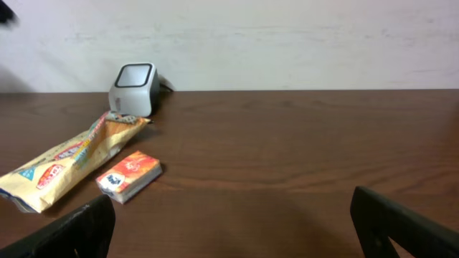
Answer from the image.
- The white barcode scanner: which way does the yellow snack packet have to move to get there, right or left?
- right
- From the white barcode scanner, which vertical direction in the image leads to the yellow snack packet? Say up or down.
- down
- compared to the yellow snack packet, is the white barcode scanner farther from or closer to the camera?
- farther
